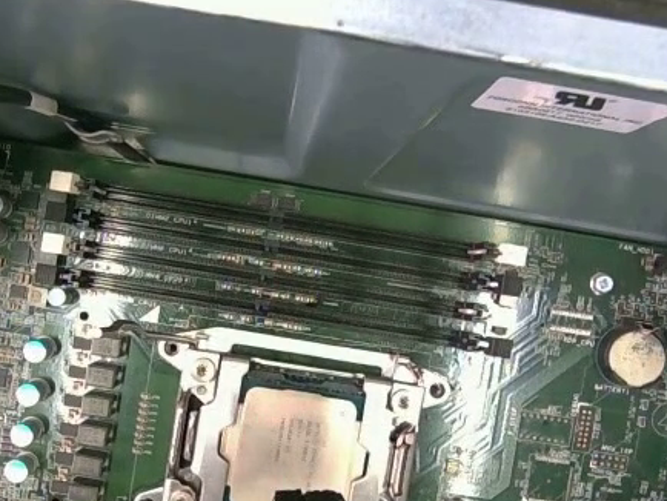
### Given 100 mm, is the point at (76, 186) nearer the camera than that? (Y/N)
N.

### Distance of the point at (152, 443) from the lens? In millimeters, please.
That's 204 mm.

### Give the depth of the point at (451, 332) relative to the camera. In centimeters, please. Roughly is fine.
That's 22 cm.

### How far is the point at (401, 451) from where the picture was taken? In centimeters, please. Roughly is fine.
The camera is 21 cm from the point at (401, 451).

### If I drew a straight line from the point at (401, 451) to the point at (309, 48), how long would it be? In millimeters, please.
About 147 mm, straight-line.

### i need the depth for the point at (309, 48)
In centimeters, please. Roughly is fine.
Depth: 11 cm.

